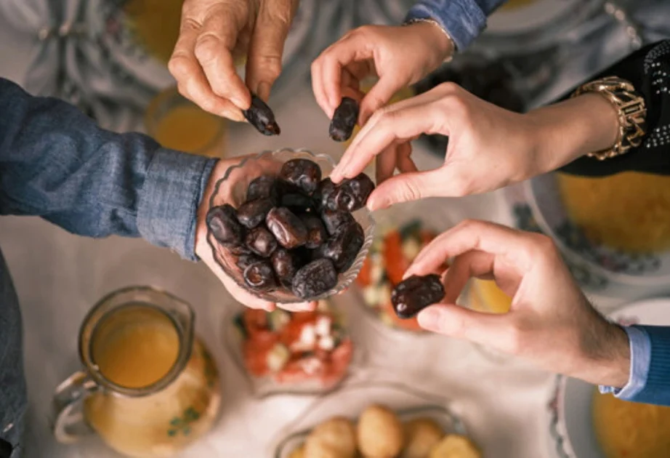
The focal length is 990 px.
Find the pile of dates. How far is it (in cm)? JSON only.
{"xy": [293, 229], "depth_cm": 70.2}
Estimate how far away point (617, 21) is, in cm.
98.6
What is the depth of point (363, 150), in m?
0.699
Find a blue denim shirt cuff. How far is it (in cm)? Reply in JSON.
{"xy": [172, 199], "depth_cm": 75.3}
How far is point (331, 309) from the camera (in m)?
0.884
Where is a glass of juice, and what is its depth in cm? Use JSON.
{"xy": [184, 125], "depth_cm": 93.3}
